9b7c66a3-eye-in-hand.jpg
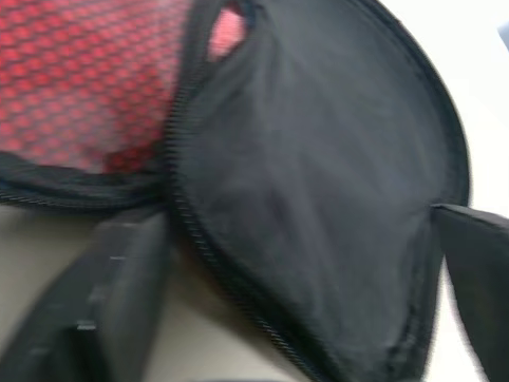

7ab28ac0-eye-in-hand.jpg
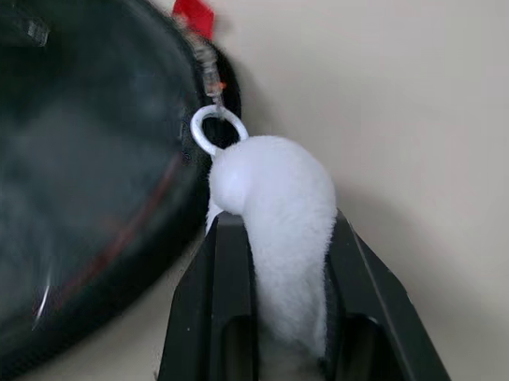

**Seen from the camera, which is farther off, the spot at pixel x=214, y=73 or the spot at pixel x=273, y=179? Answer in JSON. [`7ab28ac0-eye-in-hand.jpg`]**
{"value": "spot at pixel x=214, y=73"}

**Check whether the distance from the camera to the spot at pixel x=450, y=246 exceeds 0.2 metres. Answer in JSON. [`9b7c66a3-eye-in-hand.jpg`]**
{"value": false}

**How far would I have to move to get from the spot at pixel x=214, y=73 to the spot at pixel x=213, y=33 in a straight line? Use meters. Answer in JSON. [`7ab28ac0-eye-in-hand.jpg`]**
{"value_m": 0.050}

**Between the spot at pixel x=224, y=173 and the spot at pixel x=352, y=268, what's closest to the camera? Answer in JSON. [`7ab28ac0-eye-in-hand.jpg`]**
{"value": "spot at pixel x=352, y=268"}

